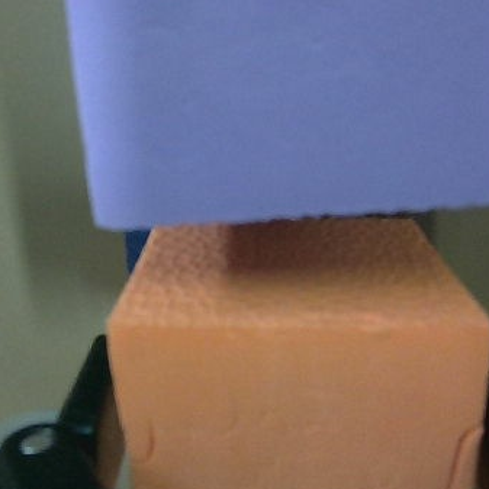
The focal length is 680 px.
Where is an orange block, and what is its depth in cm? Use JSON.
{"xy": [301, 401], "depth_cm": 10.7}
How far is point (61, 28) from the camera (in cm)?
15.2
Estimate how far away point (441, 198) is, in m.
0.095
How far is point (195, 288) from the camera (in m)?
0.114
